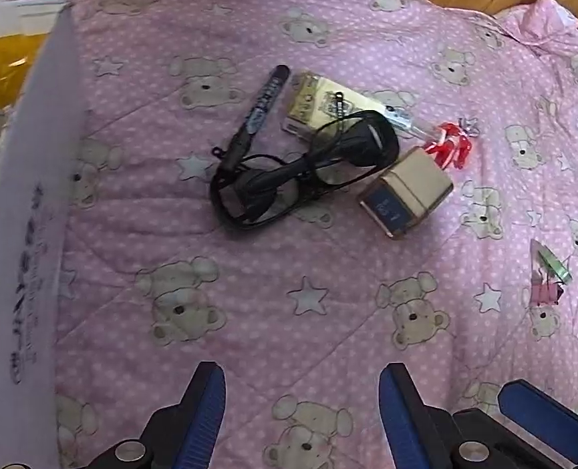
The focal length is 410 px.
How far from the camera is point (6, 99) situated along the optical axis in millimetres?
253

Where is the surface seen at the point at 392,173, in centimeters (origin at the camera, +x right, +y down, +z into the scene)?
(7.6, -4.6, 29.5)

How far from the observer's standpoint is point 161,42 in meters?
0.327

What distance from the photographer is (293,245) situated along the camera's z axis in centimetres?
30.3

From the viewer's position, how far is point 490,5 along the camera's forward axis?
45.3cm

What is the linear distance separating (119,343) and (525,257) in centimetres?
37.1

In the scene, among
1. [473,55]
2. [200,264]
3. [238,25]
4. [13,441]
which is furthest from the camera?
[473,55]

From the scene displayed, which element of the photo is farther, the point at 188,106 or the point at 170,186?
the point at 188,106

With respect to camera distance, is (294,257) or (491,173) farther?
(491,173)

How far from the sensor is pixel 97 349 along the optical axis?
0.790 ft

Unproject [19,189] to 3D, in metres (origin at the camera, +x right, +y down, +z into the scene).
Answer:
(-0.131, -0.025, 0.169)

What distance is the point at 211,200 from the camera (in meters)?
0.286

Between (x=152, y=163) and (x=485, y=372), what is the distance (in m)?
0.322

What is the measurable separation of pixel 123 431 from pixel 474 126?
42.5cm

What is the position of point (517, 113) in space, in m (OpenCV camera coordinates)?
(0.275, -0.153, 0.428)

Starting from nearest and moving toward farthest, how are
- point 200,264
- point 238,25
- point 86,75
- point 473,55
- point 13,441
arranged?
point 13,441 → point 200,264 → point 86,75 → point 238,25 → point 473,55

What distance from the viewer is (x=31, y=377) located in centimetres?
18.2

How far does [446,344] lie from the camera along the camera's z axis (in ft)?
0.980

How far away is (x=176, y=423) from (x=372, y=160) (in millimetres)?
255

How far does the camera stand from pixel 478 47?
44.5 cm

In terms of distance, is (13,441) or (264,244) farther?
(264,244)

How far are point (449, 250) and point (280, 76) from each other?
0.212 meters

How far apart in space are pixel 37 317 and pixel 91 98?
18.8 cm
